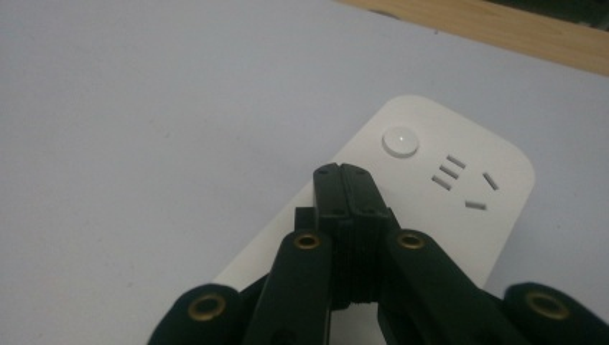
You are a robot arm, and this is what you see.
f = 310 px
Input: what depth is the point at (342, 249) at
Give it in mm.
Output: Approximately 76 mm
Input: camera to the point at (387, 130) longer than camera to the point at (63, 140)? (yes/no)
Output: No
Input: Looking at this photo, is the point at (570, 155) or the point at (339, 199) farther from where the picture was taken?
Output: The point at (570, 155)
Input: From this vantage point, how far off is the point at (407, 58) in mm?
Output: Approximately 197 mm
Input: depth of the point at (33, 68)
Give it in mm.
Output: Approximately 184 mm
